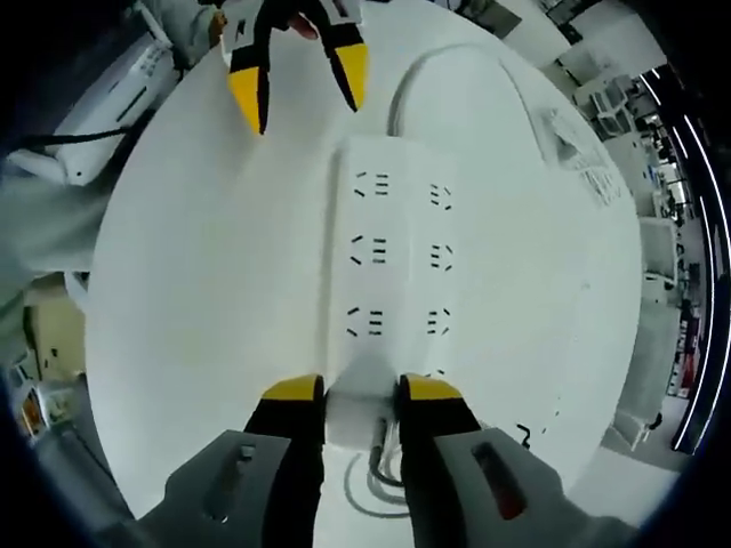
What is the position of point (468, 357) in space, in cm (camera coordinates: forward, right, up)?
(19.7, 9.6, -7.7)

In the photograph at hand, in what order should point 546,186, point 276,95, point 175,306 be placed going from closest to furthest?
1. point 175,306
2. point 276,95
3. point 546,186

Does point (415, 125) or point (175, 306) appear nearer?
point (175, 306)

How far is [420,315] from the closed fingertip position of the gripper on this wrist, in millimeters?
52

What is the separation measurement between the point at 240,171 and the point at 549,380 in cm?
41.7

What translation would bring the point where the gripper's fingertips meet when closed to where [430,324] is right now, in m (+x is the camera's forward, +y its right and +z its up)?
(0.038, 0.036, 0.019)

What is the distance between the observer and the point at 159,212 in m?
0.14

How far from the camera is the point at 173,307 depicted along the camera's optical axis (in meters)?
0.15

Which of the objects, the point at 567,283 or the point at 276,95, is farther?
the point at 567,283

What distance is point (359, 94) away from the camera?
0.412ft

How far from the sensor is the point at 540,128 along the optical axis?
248mm

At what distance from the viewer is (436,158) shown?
17.1 cm

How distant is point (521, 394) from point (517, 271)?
147 millimetres

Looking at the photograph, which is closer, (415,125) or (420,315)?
(420,315)

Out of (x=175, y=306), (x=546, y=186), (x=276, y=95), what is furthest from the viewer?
(x=546, y=186)

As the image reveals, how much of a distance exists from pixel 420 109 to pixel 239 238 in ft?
0.69

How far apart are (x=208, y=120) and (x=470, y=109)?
0.913 ft

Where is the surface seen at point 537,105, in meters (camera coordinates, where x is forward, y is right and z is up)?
(0.256, 0.299, 0.290)

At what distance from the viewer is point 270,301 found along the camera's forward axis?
0.16 m

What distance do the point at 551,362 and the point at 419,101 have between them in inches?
13.71

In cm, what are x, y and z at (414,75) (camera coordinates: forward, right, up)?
(20.1, 5.7, 22.4)

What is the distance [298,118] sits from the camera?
0.565ft

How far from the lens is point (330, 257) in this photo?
0.573ft

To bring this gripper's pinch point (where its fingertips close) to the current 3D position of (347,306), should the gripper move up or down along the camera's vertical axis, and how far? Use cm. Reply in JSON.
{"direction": "up", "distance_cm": 3.4}

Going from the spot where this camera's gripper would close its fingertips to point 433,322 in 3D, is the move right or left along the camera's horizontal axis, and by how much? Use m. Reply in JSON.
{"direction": "right", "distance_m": 0.039}

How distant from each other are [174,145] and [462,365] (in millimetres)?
334

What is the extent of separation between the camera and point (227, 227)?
0.16 m
